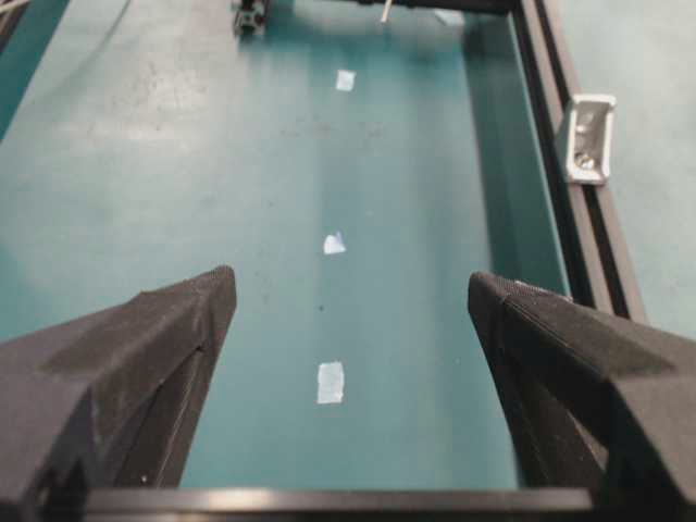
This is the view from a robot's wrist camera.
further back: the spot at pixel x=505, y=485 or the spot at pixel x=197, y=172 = the spot at pixel x=197, y=172
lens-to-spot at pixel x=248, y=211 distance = 330 mm
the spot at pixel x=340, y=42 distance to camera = 423 mm
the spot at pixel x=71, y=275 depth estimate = 300 mm
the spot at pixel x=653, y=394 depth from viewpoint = 90 mm
